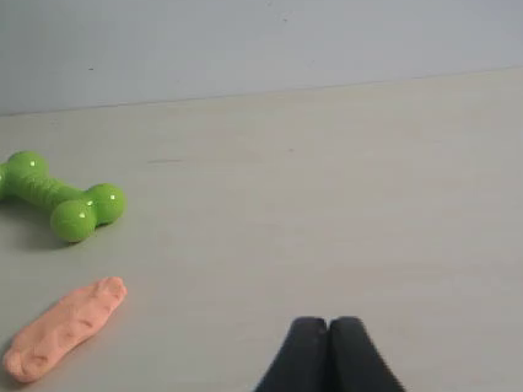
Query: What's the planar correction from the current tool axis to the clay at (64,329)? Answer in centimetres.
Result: 15.3 centimetres to the left; 13.0 centimetres down
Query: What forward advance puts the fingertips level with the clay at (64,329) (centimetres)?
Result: 21.5 centimetres
